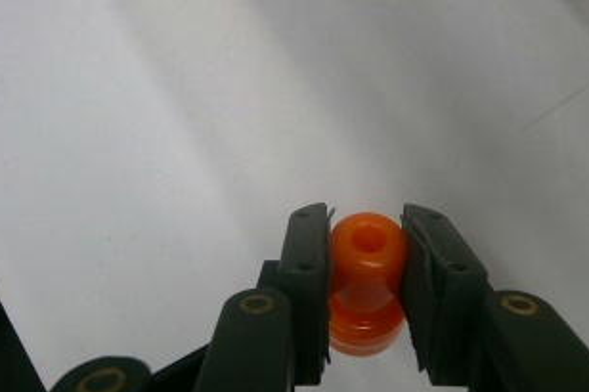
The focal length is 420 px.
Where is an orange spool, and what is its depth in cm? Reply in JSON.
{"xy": [366, 278], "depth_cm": 9.4}
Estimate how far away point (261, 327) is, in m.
0.07
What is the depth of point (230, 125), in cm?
16.9
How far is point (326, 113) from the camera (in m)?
0.17
